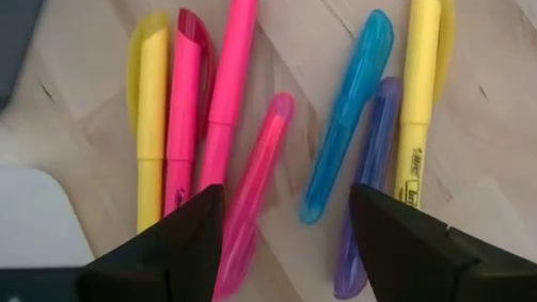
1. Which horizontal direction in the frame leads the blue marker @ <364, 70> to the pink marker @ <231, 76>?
left
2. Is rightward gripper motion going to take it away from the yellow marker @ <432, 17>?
no
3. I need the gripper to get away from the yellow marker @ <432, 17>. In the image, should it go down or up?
down
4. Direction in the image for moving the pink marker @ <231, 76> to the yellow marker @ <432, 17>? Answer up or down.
up
